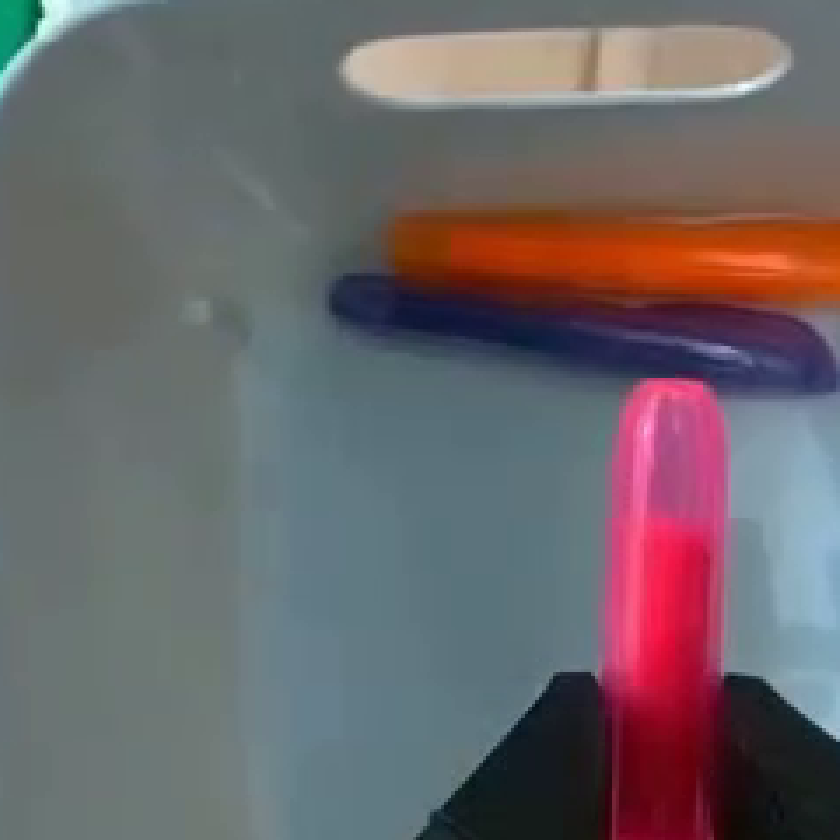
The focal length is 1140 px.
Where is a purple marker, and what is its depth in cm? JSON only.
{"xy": [582, 330], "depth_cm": 19.9}
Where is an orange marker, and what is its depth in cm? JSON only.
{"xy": [649, 260], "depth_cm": 19.8}
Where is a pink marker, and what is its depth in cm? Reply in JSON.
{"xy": [663, 533], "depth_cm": 9.8}
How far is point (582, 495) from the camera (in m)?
0.204
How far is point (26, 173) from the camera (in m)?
0.135
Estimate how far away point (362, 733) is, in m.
0.205
